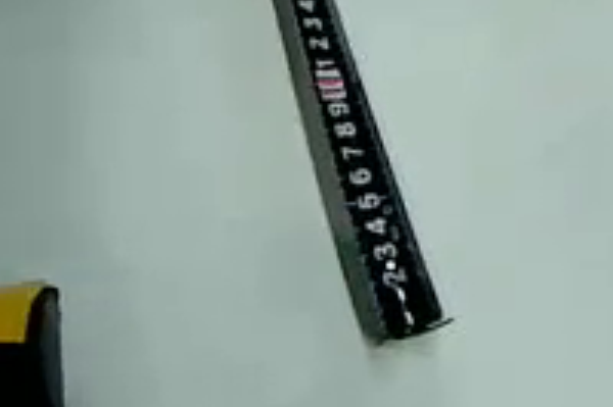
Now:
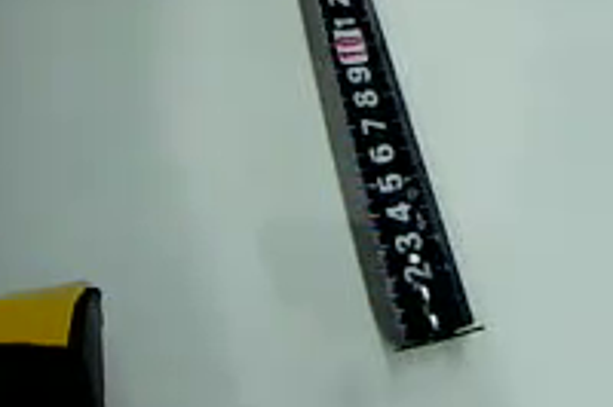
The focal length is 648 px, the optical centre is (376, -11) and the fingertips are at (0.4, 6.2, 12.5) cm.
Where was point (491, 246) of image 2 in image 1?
[457, 255]
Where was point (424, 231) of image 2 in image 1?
[398, 241]
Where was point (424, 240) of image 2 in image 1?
[399, 249]
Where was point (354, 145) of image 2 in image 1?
[336, 169]
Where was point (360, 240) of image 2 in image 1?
[342, 250]
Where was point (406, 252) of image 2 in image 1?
[383, 260]
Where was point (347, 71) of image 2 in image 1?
[328, 106]
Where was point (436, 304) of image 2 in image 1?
[411, 303]
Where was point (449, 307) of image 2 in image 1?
[422, 306]
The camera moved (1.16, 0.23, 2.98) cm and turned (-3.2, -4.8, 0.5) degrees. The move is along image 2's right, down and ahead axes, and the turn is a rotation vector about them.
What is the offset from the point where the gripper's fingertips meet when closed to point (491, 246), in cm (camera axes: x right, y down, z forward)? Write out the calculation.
Same point in image 1: (457, 255)
Lens distortion: too large to triangulate
Estimated depth ≈ 19.5 cm
Right of the camera ≈ 3.7 cm
Down from the camera ≈ 8.3 cm
Offset = (right, down, depth) - fingertips = (3.7, 8.3, 19.5) - (0.4, 6.2, 12.5) = (3.3, 2.1, 7.0) cm
Is that point where the fingertips would close? no
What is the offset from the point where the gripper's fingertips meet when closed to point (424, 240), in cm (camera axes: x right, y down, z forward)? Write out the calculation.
Same point in image 1: (399, 249)
Lens distortion: too large to triangulate
Estimated depth ≈ 18.4 cm
Right of the camera ≈ 1.5 cm
Down from the camera ≈ 7.5 cm
Offset = (right, down, depth) - fingertips = (1.5, 7.5, 18.4) - (0.4, 6.2, 12.5) = (1.1, 1.3, 5.9) cm
Is that point where the fingertips would close? no
